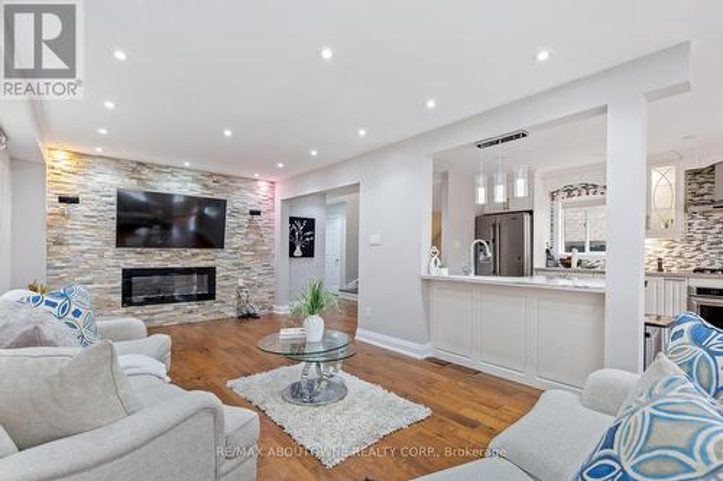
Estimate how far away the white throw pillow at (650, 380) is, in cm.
87.4
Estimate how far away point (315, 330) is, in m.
2.92
